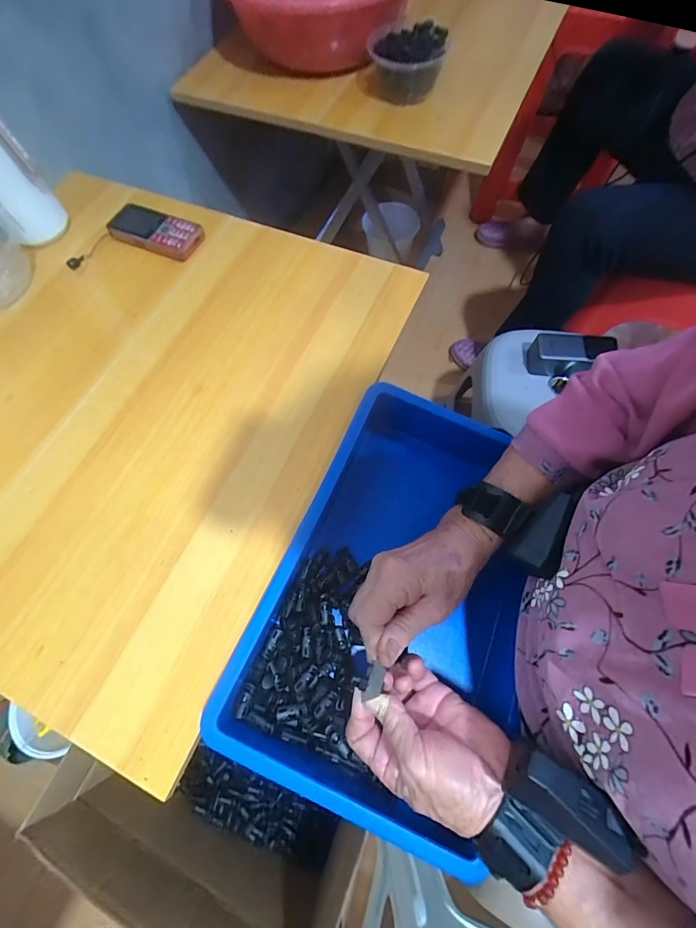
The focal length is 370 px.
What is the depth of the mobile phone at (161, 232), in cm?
51.7
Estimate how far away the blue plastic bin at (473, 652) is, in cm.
38.6
